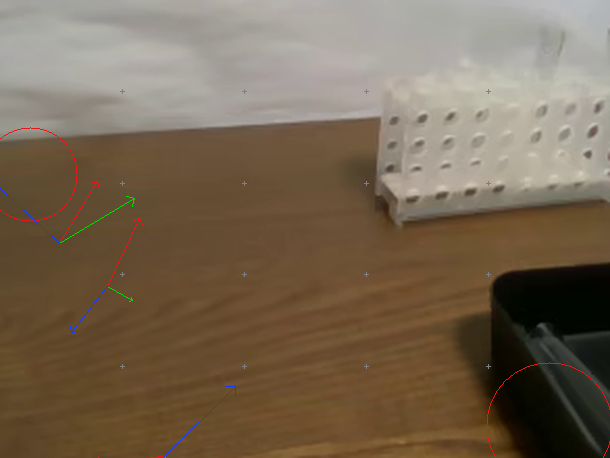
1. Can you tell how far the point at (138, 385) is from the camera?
34.5 centimetres.
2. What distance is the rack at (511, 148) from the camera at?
The camera is 47.4 centimetres from the rack at (511, 148).
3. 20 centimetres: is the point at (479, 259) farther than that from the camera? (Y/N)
Y
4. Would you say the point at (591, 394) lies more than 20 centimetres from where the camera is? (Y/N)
Y
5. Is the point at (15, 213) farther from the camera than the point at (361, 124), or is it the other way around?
The point at (361, 124) is further.
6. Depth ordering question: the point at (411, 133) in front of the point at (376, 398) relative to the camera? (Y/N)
N
